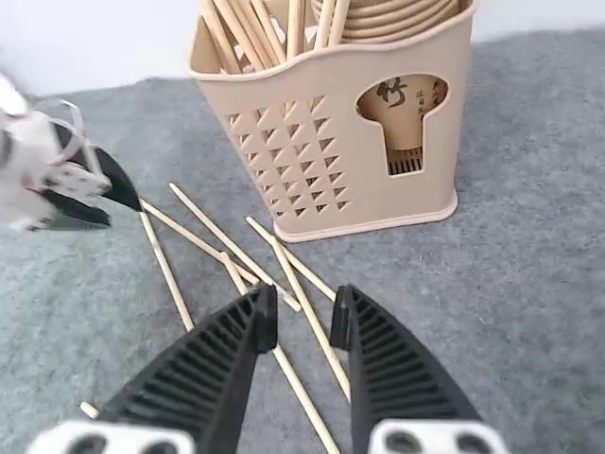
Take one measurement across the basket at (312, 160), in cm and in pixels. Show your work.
Physical span: about 13.4 cm
Edge pixels: (226, 132), (461, 115)
Span in pixels = sqrt((461 - 226)^2 + (132 - 115)^2) = 236 px
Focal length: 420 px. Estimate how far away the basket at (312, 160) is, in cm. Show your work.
Distance from the camera = focal length * physical span / span in pixels = 420 * 13.4 / 236 = 23.8 cm
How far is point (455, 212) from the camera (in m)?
0.316
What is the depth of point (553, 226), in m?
0.291
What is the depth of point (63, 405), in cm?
30.1
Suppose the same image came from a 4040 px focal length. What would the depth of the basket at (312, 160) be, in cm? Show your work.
Distance from the camera = focal length * physical span / span in pixels = 4040 * 13.4 / 236 = 229.4 cm
